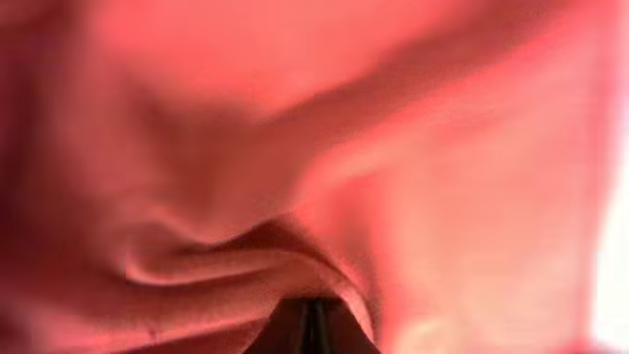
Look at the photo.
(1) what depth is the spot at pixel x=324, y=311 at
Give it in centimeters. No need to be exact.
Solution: It's about 7 centimeters away.
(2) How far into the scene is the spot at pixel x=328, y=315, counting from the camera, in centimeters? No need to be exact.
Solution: 7 centimeters, roughly.
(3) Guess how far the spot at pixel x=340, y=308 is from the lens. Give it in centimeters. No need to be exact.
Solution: Somewhere near 7 centimeters.
